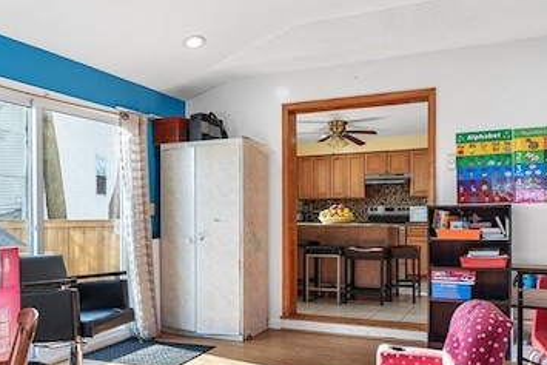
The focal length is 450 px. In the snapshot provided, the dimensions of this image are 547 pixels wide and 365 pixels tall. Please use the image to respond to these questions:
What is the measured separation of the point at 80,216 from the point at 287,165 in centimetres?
195

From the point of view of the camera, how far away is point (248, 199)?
4360mm

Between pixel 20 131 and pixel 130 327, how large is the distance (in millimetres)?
1944

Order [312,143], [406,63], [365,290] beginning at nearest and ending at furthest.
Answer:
[406,63], [365,290], [312,143]

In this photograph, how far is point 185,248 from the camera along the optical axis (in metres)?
4.52

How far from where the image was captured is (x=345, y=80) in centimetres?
440

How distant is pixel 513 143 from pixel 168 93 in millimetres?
3407

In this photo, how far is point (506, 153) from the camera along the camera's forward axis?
366 centimetres

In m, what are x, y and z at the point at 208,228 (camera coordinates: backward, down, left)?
(-4.40, 0.45, 0.60)

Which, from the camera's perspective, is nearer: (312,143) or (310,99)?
(310,99)

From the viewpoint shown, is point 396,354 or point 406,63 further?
point 406,63

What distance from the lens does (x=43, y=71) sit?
3755mm

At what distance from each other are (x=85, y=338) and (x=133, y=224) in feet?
4.61

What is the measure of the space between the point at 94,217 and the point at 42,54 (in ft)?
4.61

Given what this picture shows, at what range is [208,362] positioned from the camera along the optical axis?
3568 mm

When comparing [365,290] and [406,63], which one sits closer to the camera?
[406,63]

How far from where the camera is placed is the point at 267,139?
4758 millimetres

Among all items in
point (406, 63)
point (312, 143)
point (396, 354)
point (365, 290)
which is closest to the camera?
point (396, 354)

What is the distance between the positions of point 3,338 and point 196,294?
2097 millimetres

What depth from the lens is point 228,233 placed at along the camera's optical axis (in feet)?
14.0

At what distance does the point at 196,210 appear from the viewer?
4.47 metres

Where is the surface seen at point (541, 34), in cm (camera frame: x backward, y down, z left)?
(-357, -119, -217)

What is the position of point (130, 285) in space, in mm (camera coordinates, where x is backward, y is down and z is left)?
(-4291, 969, 1308)
